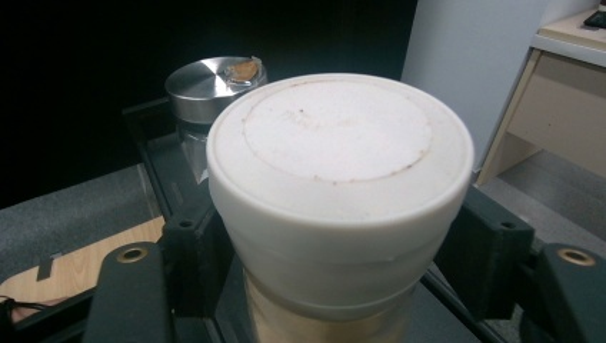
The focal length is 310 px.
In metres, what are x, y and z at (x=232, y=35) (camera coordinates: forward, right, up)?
(1.248, -0.283, 0.549)

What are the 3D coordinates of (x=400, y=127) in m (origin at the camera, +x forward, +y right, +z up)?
(0.073, 0.023, 0.010)

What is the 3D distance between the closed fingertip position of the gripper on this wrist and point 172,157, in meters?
0.226

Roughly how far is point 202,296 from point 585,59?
1.369m

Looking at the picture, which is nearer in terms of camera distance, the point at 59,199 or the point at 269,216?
the point at 269,216

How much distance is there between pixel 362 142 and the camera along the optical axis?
0.230ft

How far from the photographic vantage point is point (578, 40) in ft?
3.295

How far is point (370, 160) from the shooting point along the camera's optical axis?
66mm

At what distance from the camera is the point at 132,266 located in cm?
6.7

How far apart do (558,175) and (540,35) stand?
885mm

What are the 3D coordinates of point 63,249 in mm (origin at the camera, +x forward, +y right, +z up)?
(1325, -1027, -337)

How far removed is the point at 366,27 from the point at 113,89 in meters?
1.065

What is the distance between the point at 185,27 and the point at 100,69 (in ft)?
1.162

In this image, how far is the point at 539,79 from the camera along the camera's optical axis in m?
1.146

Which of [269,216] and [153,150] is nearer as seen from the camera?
[269,216]

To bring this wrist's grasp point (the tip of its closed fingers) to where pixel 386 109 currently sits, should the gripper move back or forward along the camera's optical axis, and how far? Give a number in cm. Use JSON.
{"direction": "back", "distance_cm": 3.3}

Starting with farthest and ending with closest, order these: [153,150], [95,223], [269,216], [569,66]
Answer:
[95,223]
[569,66]
[153,150]
[269,216]

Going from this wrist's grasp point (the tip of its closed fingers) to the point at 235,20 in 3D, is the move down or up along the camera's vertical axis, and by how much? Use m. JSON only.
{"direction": "up", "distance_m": 0.599}

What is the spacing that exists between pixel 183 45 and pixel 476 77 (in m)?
1.207

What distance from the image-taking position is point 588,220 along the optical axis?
1.381 metres

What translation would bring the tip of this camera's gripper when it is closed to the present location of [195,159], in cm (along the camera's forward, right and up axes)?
(6.6, -7.1, 1.3)

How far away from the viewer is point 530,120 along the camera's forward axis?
1231mm

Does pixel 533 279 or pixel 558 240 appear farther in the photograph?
pixel 558 240

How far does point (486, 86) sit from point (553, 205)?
686mm

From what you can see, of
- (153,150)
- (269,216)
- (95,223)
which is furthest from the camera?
(95,223)

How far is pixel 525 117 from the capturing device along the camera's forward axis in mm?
1243

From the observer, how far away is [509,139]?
4.631 feet
